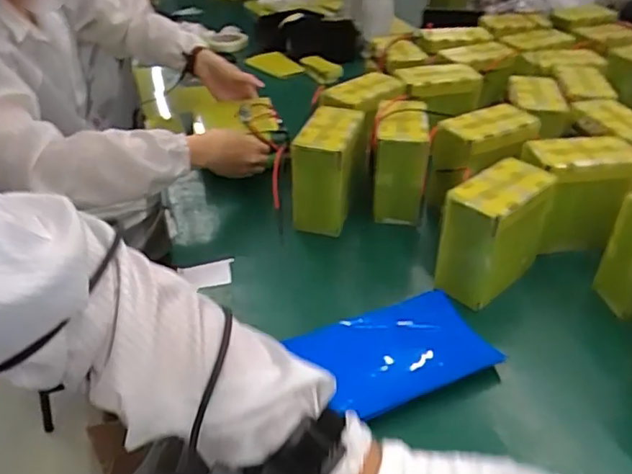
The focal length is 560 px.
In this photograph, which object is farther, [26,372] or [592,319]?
[592,319]

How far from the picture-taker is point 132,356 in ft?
1.094

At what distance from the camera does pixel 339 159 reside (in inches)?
30.16

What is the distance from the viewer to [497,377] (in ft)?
2.102

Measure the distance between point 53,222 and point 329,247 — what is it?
0.519 m

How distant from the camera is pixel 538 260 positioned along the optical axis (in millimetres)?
777

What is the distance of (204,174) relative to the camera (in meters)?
0.915

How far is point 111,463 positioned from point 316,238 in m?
0.571

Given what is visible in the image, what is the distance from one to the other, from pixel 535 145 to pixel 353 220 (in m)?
0.284

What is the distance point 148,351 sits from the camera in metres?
0.341

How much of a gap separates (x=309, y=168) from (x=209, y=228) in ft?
0.658

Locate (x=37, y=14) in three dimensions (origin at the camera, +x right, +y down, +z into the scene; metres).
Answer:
(-0.458, -0.366, 0.923)

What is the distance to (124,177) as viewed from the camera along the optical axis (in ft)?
2.515

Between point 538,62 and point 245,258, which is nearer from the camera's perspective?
point 245,258

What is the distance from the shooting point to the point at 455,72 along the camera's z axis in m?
1.008

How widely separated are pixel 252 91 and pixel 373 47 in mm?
275

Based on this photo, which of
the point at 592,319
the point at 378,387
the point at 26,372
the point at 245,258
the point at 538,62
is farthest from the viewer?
the point at 538,62

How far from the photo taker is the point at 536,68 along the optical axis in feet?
3.525

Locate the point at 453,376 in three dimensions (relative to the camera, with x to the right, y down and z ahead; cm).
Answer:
(14.6, 14.7, 59.2)

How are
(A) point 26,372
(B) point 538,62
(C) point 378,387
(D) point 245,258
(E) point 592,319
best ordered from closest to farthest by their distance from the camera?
(A) point 26,372 → (C) point 378,387 → (E) point 592,319 → (D) point 245,258 → (B) point 538,62

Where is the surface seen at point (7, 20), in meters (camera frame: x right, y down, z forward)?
(-0.470, -0.330, 0.857)

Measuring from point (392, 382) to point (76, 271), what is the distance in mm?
380

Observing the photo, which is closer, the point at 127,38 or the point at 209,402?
the point at 209,402
